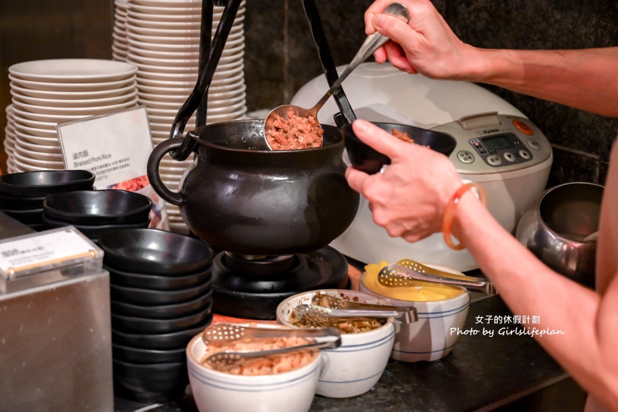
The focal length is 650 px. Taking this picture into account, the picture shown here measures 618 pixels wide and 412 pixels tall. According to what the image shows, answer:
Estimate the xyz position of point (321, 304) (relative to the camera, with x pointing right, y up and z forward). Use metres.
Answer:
(0.02, -0.16, 1.05)

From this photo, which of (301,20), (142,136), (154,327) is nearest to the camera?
(154,327)

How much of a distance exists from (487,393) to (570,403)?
0.26m

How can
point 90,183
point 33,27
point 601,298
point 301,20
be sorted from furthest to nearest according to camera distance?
point 301,20, point 33,27, point 90,183, point 601,298

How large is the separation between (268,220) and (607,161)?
0.85 m

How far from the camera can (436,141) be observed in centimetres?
104

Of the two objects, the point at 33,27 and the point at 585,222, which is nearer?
the point at 585,222

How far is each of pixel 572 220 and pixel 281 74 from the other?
1113 mm

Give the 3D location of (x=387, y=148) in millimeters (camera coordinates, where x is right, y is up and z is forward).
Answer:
(103, 76, 850)

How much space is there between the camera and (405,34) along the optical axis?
117 centimetres

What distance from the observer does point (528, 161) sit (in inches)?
55.2

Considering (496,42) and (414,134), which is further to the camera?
(496,42)

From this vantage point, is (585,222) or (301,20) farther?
(301,20)

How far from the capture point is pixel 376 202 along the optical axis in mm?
870

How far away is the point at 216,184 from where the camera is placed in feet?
3.52

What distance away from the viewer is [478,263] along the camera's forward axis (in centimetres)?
80

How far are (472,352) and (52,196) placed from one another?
0.77m

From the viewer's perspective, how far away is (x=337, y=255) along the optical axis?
134 centimetres

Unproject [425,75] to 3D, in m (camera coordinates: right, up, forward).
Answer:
(0.22, 0.25, 1.25)

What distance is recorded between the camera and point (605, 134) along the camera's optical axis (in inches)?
57.1

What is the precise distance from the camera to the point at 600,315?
0.69 metres

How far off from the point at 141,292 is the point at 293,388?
25 cm

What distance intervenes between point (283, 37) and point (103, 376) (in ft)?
4.80
